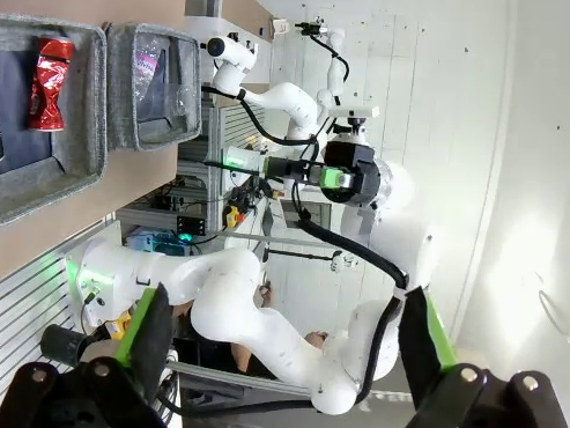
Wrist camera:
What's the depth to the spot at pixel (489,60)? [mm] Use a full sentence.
The camera is separated from the spot at pixel (489,60) by 3181 millimetres.
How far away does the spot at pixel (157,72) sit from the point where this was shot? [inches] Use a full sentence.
From the lens, the spot at pixel (157,72) is about 32.5 inches away.
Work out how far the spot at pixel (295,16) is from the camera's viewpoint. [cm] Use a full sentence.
The camera sees the spot at pixel (295,16) at a depth of 339.0 centimetres.
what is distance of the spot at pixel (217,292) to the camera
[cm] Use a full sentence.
In camera coordinates, the spot at pixel (217,292) has a depth of 81.1 centimetres.
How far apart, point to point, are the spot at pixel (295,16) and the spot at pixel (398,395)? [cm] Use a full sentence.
Taking depth into account, the spot at pixel (295,16) and the spot at pixel (398,395) are 350.1 centimetres apart.
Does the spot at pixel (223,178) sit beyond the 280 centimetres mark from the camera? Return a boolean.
False
